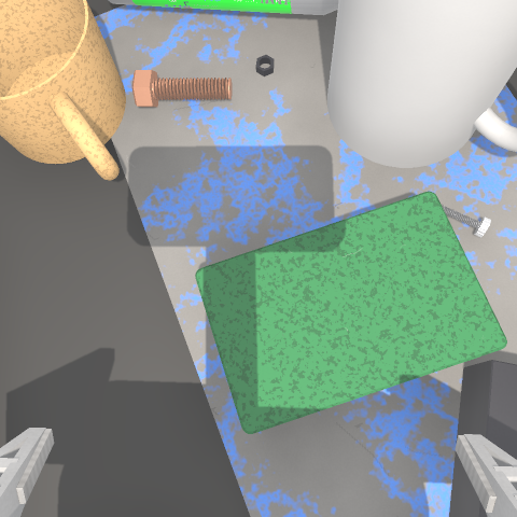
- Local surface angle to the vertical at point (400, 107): 0°
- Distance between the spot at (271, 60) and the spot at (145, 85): 7.1 cm
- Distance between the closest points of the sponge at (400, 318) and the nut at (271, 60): 10.6 cm
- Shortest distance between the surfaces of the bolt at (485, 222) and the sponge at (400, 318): 0.8 cm
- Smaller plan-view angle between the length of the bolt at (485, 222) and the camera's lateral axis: 29°
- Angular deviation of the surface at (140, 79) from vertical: 89°
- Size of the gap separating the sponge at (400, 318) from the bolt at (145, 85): 9.4 cm
